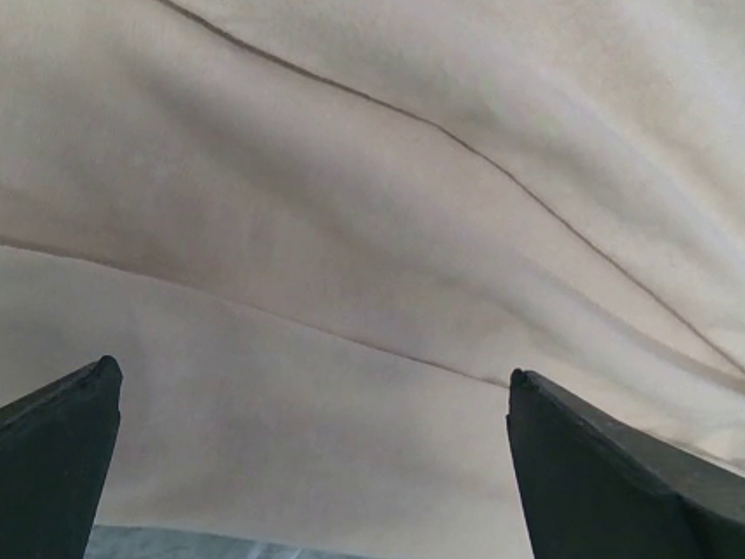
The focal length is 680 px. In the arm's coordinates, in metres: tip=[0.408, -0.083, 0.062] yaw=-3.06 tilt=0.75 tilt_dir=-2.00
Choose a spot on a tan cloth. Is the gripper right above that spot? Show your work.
Tan cloth: at (331, 152)
Going straight down, the gripper lands at: (249, 326)
Offset right in the image ≈ 0.024 m
Offset up in the image ≈ 0.047 m
Image right, in the arm's axes = (cos(yaw), sin(yaw)) = (cos(-3.06), sin(-3.06)) = (-0.997, -0.082)
Image up, in the arm's axes = (-sin(yaw), cos(yaw)) = (0.082, -0.997)
Move = offset right * image right + offset up * image up = 0.024 * (-0.997, -0.082) + 0.047 * (0.082, -0.997) = (-0.020, -0.049) m
Goal = tip + move = (0.408, -0.083) + (-0.020, -0.049) = (0.388, -0.132) m
Length of the move = sqrt((-0.020)^2 + (-0.049)^2) = 0.053 m
Lined up (within 0.02 m)? 0.053 >= 0.02, so no
